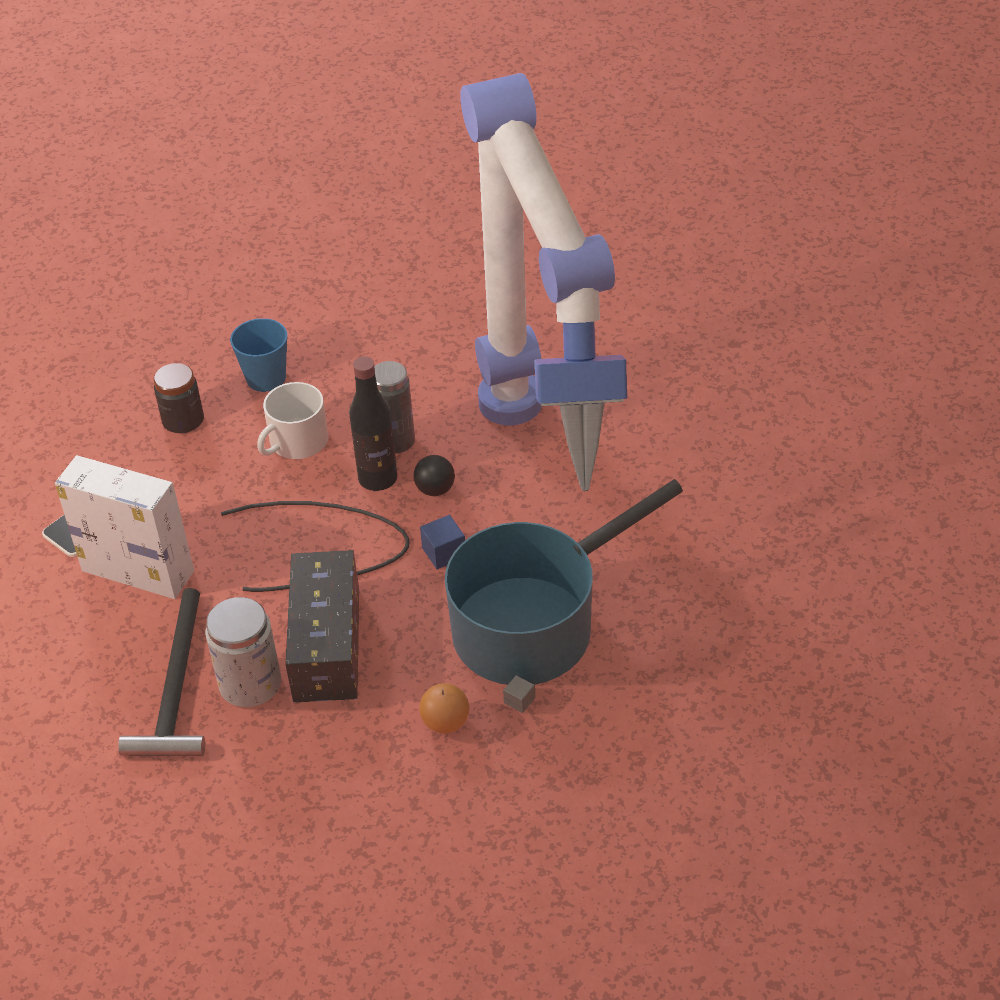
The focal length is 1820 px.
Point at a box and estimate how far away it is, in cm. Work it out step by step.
Pixel: (125, 526)
Opposite edges: (62, 507), (187, 544)
Apparent size = sqrt((187 - 62)^2 + (544 - 507)^2) = 130 px
Actual size ≈ 18.0 cm
Distance from the camera = focal length * actual size / apparent size = 1820 * 18.0 / 130 = 252.0 cm
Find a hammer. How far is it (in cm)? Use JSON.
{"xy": [171, 695], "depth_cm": 245.4}
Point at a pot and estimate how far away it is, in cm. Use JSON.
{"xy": [529, 595], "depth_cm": 257.9}
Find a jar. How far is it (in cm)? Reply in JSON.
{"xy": [397, 402], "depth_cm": 270.8}
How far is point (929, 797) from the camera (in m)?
2.33
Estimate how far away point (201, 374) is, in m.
2.93
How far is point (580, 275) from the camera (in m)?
2.44
